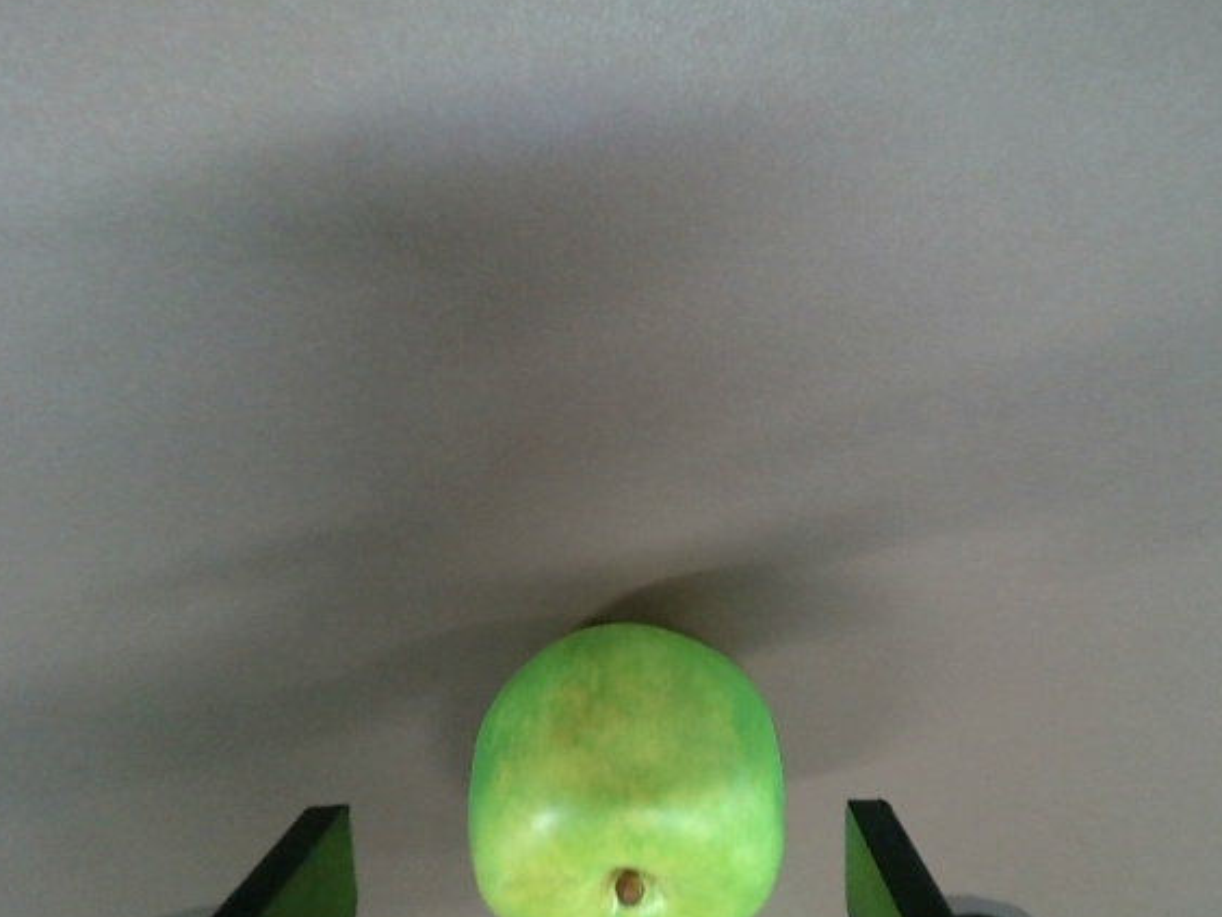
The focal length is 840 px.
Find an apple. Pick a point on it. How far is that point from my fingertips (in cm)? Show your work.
Where the fingertips would meet: at (599, 818), depth ≈ 16.4 cm
Apple: at (629, 781), depth ≈ 18.6 cm
Ahead = object depth - fingertip depth = 18.6 - 16.4 = 2.2 cm
Right of the fingertips ≈ 0.5 cm
Down from the fingertips ≈ 0.0 cm
Total distance = √(ahead² + right² + down²) = √(2.2² + 0.5² + 0.0²) = 2.3 cm
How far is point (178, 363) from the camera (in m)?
0.192
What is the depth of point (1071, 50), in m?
0.169
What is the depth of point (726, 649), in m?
0.240
